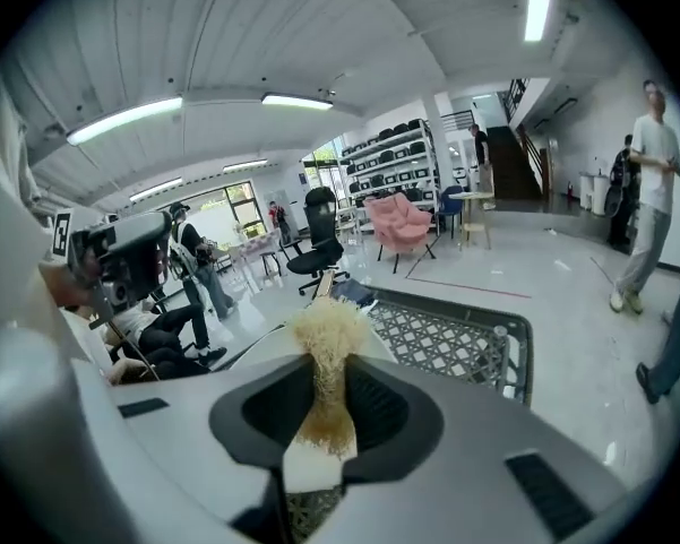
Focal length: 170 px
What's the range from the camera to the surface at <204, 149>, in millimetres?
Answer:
2420 mm
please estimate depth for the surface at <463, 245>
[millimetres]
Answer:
2217 mm
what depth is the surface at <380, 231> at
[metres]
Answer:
2.10 m
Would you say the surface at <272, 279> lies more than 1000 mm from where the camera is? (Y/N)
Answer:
Y
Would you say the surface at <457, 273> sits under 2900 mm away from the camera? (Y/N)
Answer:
Y
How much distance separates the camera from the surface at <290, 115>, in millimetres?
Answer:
2523 mm
